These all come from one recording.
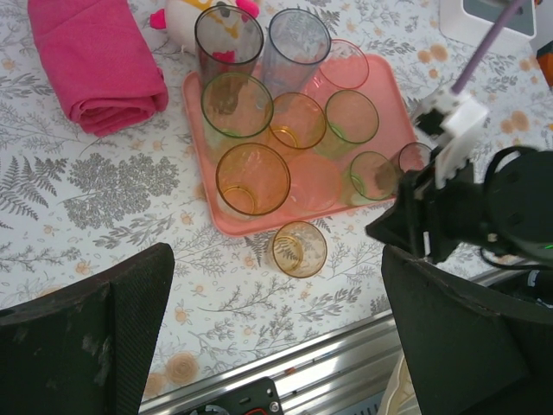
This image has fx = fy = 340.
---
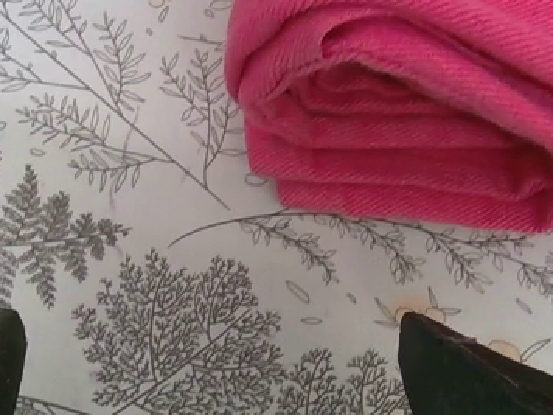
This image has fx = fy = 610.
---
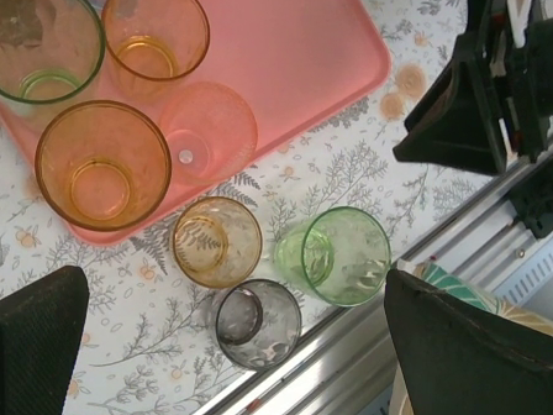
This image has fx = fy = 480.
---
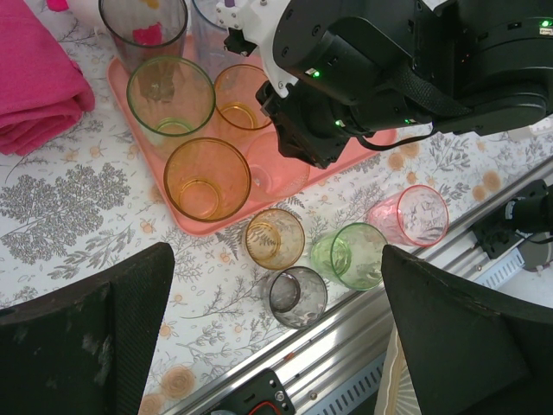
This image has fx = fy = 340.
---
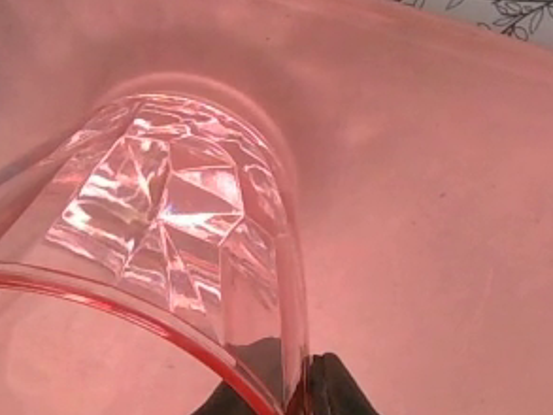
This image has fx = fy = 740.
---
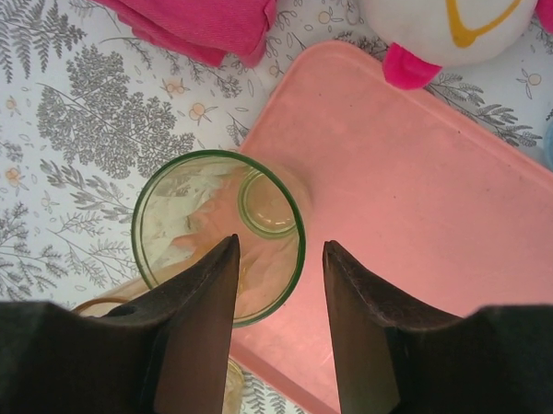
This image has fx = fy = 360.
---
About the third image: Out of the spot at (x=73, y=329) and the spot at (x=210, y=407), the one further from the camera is the spot at (x=210, y=407).
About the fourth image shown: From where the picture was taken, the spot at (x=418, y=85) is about 7.7 inches away.
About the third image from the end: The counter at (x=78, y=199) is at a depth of 16.5 inches.
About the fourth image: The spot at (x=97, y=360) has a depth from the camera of 3.4 inches.
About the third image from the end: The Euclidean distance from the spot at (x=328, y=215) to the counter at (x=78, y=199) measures 13.3 inches.
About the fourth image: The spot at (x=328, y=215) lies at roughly 20.1 inches from the camera.
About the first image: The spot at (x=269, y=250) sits 19.7 inches from the camera.
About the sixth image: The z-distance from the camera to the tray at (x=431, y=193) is 10.9 inches.
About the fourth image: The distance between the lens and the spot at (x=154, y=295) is 4.9 inches.
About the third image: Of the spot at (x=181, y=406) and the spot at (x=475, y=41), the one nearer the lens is the spot at (x=475, y=41).
